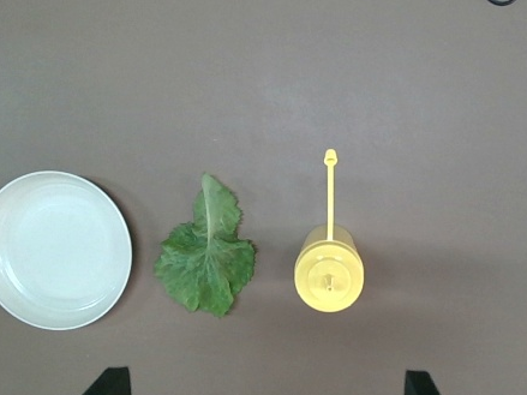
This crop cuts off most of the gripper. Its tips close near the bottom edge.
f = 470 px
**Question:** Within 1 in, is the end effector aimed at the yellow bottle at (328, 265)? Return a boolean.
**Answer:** false

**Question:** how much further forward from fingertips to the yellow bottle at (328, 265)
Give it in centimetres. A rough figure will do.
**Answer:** 24 cm

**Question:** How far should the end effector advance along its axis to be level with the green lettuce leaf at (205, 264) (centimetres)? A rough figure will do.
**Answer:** 40 cm

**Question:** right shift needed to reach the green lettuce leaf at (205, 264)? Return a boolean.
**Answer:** false

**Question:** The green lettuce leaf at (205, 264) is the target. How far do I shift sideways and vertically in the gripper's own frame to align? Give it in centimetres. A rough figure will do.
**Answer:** left by 10 cm, down by 5 cm

